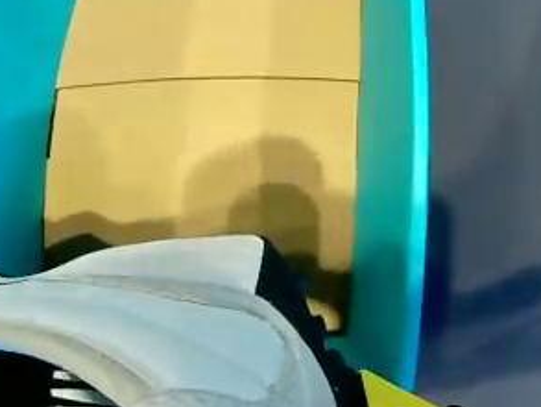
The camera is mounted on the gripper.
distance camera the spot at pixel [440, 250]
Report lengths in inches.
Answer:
The spot at pixel [440, 250] sits about 12.3 in away.
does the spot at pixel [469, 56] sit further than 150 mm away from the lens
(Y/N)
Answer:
Y.
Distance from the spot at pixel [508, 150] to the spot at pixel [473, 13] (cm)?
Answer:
Estimated: 14.0 cm.
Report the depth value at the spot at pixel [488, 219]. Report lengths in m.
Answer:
Looks like 0.309 m.
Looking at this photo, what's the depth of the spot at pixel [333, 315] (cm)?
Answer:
Depth: 31.1 cm.
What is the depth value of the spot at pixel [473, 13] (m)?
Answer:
Its depth is about 0.310 m.
